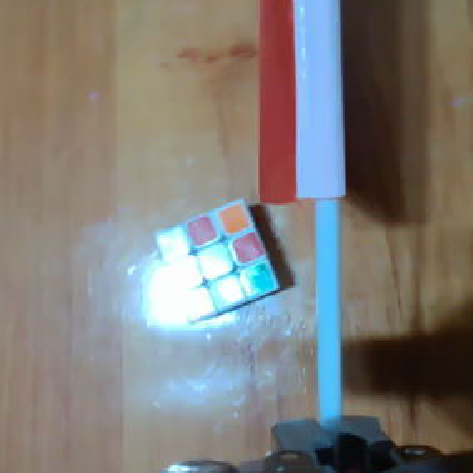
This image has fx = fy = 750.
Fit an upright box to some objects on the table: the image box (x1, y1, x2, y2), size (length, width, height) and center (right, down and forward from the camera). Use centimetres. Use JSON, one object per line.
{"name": "small rubik's cube", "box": [157, 200, 280, 321], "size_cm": [5.8, 5.8, 5.1], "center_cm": [-1.1, 1.6, 44.8]}

